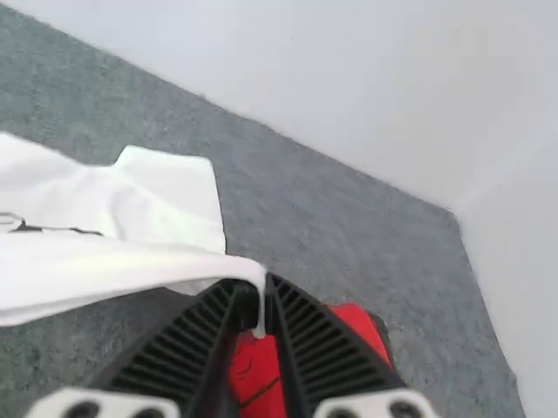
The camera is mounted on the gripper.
[INFO] viewer distance to the point at 353,372 (inches): 3.4
[INFO] nearer item, the point at 456,202 vs the point at 166,363: point at 166,363
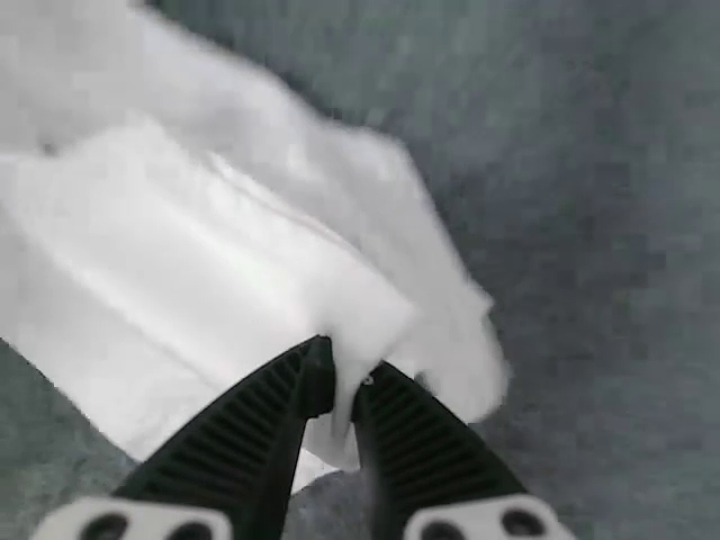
[INFO] viewer distance to the point at 594,174 (inches): 7.6
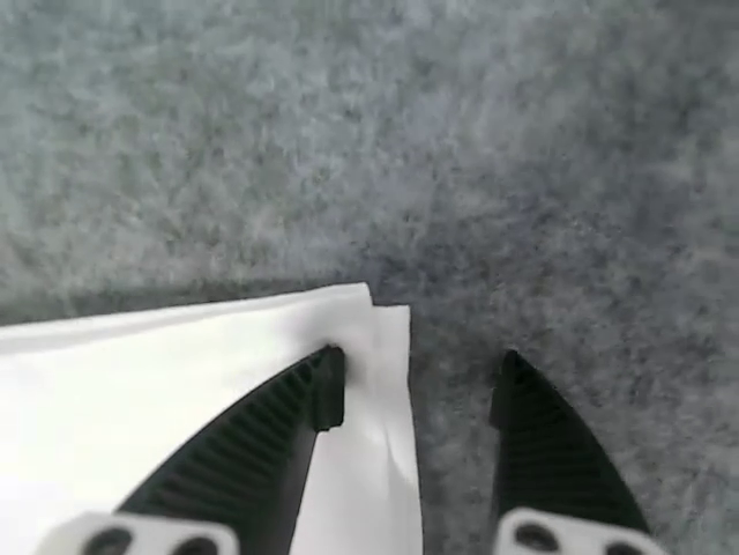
[INFO] viewer distance to the point at 692,29 (inches): 4.1
